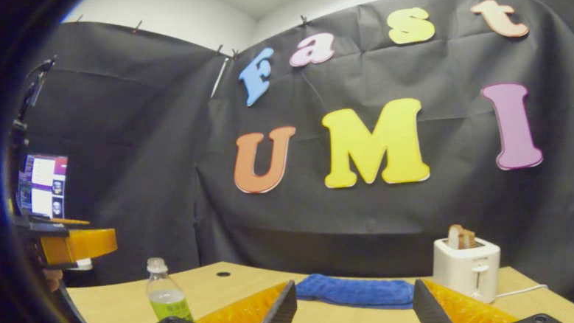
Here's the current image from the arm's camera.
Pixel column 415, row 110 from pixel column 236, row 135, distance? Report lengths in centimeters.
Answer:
From pixel column 415, row 110 to pixel column 236, row 135 it is 82.8 centimeters.
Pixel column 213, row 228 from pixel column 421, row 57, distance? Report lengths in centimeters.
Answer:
From pixel column 213, row 228 to pixel column 421, row 57 it is 123.5 centimeters.
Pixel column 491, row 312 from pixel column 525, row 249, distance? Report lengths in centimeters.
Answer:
From pixel column 491, row 312 to pixel column 525, row 249 it is 66.4 centimeters.
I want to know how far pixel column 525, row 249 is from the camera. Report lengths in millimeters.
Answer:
Pixel column 525, row 249 has a depth from the camera of 361 millimeters.
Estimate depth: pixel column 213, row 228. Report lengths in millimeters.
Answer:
Seen from the camera, pixel column 213, row 228 lies at a depth of 1088 millimeters.
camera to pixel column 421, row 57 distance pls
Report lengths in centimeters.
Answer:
The camera sees pixel column 421, row 57 at a depth of 71.9 centimeters.
